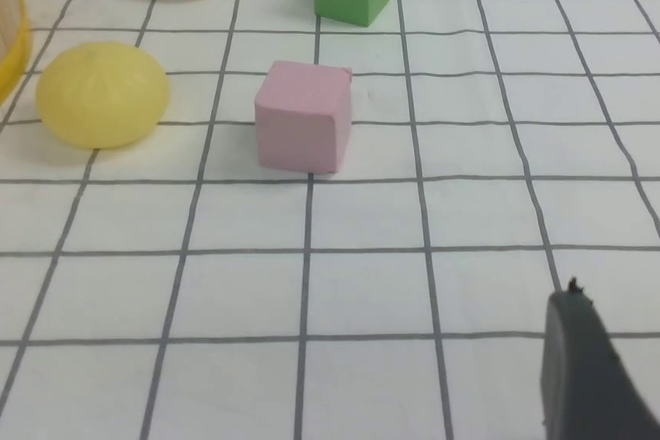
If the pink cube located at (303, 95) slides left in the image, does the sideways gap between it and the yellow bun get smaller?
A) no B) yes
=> B) yes
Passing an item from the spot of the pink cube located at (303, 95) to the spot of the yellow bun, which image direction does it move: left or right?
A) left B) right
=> A) left
